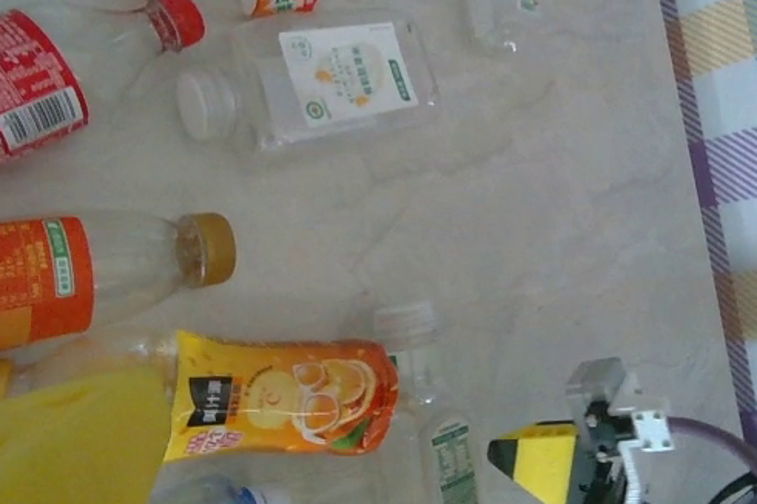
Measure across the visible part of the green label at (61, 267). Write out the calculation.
Real size ≈ 3.5 cm
Edge pixels: (53, 221), (67, 297)
Size in the image = √((67 − 53)² + (297 − 221)²) = 77 px
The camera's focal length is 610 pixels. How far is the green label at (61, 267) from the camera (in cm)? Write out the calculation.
Depth = focal length × real size ÷ size in the image = 610 × 3.5 ÷ 77 = 27.7 cm
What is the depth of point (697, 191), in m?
0.74
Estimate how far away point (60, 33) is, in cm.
27.8
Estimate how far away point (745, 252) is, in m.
0.77
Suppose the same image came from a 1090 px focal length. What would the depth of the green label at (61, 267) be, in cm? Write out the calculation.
Depth = focal length × real size ÷ size in the image = 1090 × 3.5 ÷ 77 = 49.5 cm
